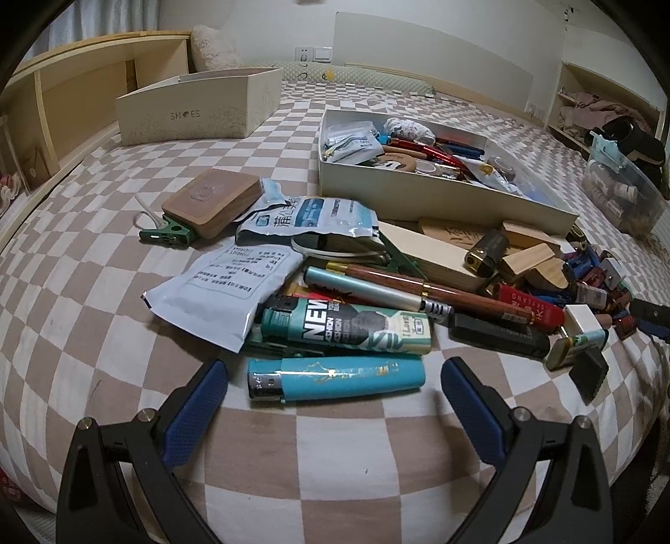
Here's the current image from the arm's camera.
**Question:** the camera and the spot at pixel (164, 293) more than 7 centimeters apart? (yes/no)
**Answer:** Yes.

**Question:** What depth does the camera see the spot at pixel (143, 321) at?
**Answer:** 11.8 centimeters.

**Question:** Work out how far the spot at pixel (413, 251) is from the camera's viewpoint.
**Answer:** 17.0 centimeters.

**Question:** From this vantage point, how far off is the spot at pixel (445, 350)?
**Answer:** 13.5 centimeters.

